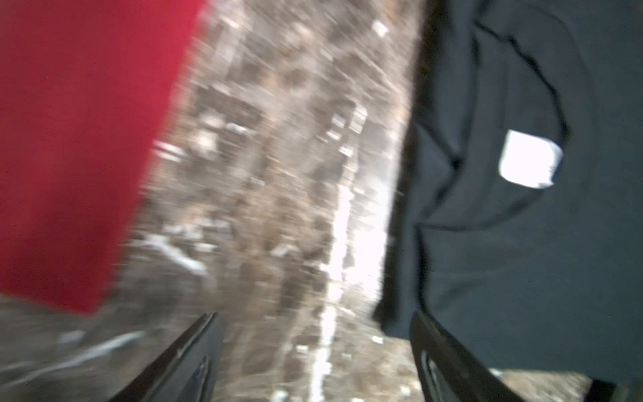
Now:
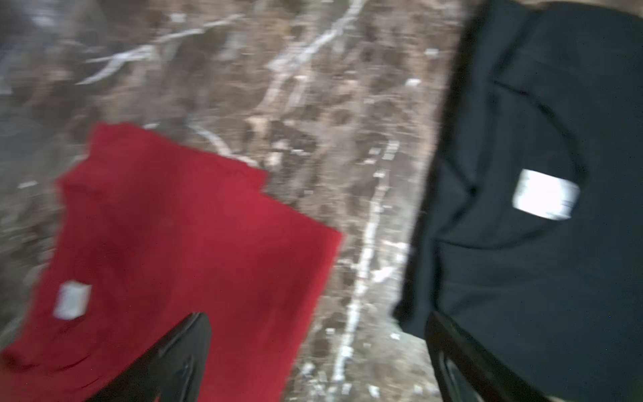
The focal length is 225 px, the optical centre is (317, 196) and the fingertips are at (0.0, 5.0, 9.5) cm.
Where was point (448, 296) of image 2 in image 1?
[434, 288]
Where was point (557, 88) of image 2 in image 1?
[541, 31]
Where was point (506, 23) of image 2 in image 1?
out of view
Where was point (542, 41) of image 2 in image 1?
out of view
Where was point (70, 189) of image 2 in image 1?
out of view
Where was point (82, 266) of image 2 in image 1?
out of view
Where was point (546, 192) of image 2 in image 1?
[533, 158]
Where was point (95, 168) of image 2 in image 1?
out of view
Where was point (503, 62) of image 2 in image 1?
[484, 0]
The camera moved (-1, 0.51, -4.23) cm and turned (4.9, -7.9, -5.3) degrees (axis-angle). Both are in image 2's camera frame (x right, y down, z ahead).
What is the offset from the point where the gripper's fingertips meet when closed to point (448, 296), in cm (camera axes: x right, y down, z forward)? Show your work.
Match in image 1: (434, 288)
Lens distortion: small
With the camera's turn undone = (434, 288) rotated by (-4.9, 7.9, 5.3) degrees = (472, 334)
Parallax in y = 334 - 296 = 38 px
Pixels from centre = 334 - 196 = 138 px
Depth = (focal length · move down - pixels from centre · move ahead) / parallax = (225 · 0.51 - 138 · (-4.23)) / 38 = (114.75 - (-583.74)) / 38 = 698.49 / 38 = 18.4 cm
Right of the camera ≈ 10.8 cm
Down from the camera ≈ 7.7 cm
From the fingertips = (right, down, depth) - fingertips = (10.8, 7.7, 18.4) - (0.0, 5.0, 9.5) = (10.8, 2.7, 8.9) cm
Between the fingers? no
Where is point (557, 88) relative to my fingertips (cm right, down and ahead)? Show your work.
Match in image 1: (541, 31)
Lens distortion: small
With the camera's turn undone = (541, 31) rotated by (-4.9, 7.9, 5.3) degrees = (612, 59)
Parallax in x = 612 - 557 = 55 px
Pixels from centre = 612 - 317 = 295 px
Depth = (focal length · move right - pixels from centre · move ahead) / parallax = (225 · (-1) - 295 · (-4.23)) / 55 = (-225 - (-1247.85)) / 55 = 1022.85 / 55 = 18.6 cm
Right of the camera ≈ 19.9 cm
Down from the camera ≈ -8.3 cm
From the fingertips = (right, down, depth) - fingertips = (19.9, -8.3, 18.6) - (0.0, 5.0, 9.5) = (19.9, -13.3, 9.1) cm
Between the fingers? no
